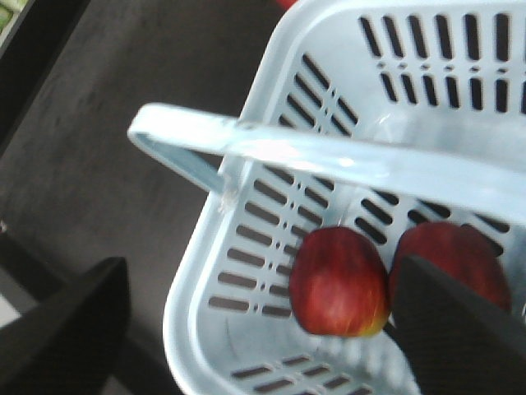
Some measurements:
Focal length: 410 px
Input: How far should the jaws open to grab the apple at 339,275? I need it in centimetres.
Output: 7.0 centimetres or so.
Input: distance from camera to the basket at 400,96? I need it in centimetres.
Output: Maybe 33.8 centimetres.
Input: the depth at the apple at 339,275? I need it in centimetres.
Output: I'd say 28.1 centimetres.
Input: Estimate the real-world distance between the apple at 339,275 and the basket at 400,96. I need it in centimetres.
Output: approx 15.9 centimetres
